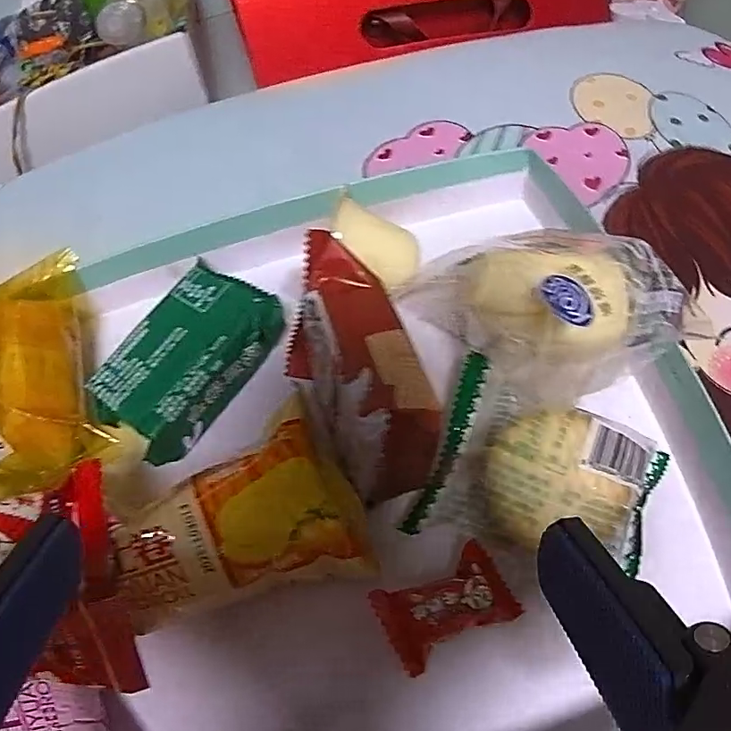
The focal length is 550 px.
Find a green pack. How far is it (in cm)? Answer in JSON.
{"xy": [189, 372], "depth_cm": 19.7}
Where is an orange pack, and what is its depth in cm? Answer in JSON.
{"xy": [261, 533], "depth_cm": 15.1}
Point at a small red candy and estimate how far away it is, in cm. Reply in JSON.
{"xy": [444, 609], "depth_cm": 14.6}
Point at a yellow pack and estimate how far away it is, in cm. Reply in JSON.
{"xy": [20, 381], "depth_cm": 18.7}
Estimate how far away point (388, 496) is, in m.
0.173
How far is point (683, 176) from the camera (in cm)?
22.6
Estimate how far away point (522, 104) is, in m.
0.283
